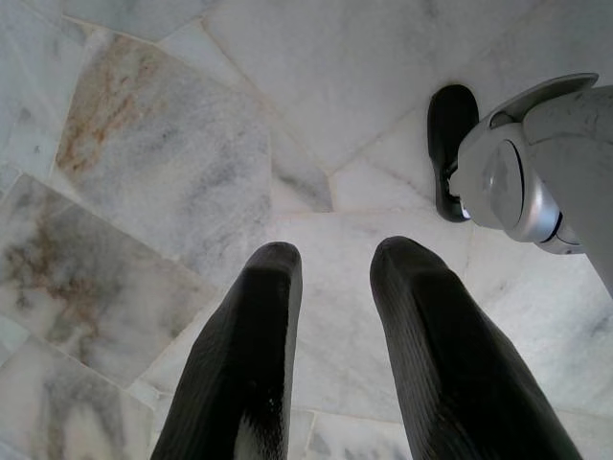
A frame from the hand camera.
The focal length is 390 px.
What's the camera's distance to the spot at [103, 133]? I need it in centimetres. Reply in plain English.
=> 70.6 centimeters or so.
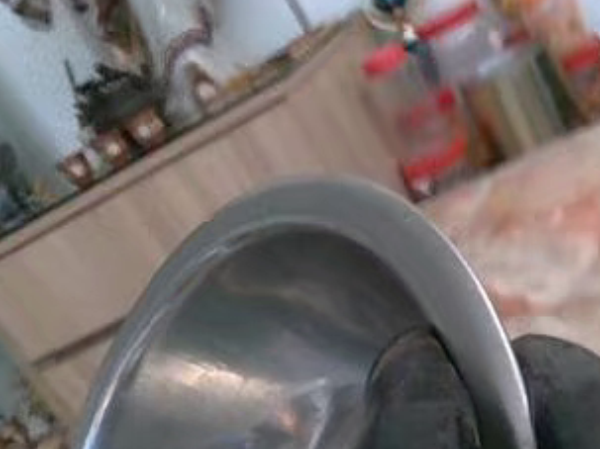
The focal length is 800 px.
What's the camera's distance to the spot at [153, 317]? I need it in centimetres. Reply in plain English.
=> 16.0 centimeters or so.
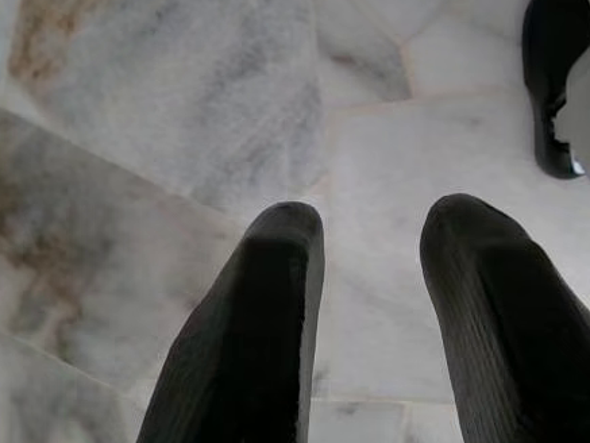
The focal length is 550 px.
What's the camera's distance to the spot at [581, 318]? I need it in centimetres. Reply in plain English.
=> 6.4 centimeters or so.
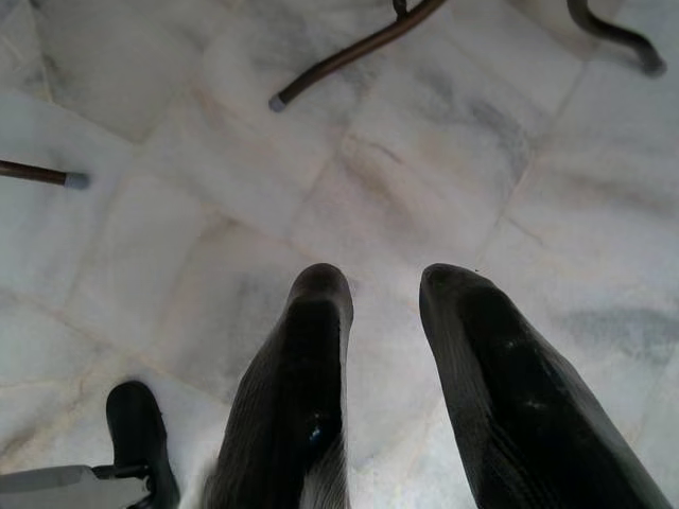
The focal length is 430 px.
What's the camera's distance to the spot at [109, 176]? I need it in centimetres. Reply in plain English.
=> 70.2 centimeters or so.
